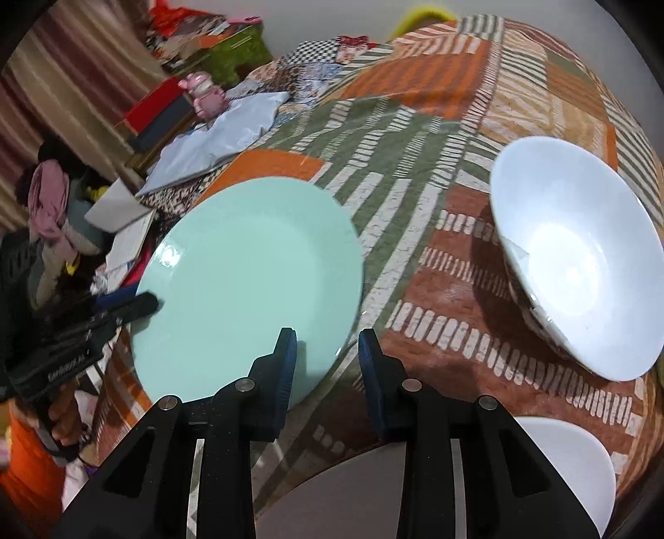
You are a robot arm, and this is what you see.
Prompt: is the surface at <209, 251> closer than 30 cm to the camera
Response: Yes

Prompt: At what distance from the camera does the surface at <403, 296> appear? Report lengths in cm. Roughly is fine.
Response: Roughly 13 cm

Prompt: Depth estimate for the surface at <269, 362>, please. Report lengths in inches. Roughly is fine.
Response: Roughly 4 in

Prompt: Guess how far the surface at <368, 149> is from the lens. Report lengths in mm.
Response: Roughly 197 mm

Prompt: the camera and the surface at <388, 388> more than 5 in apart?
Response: No

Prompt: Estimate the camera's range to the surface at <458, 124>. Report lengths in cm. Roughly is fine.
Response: Roughly 20 cm

